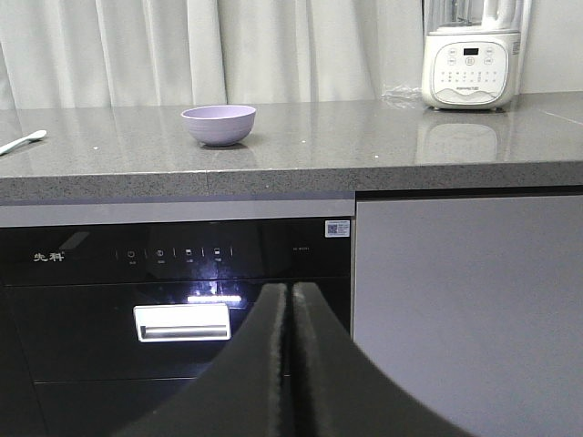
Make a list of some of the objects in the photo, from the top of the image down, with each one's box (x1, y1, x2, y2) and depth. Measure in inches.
- white curtain: [0, 0, 423, 108]; 49.4 in
- white blender: [422, 0, 524, 109]; 38.0 in
- clear plastic bag: [381, 85, 424, 108]; 49.5 in
- purple bowl: [181, 105, 256, 146]; 30.1 in
- white spoon: [0, 130, 46, 156]; 35.5 in
- black built-in appliance: [0, 218, 351, 437]; 32.9 in

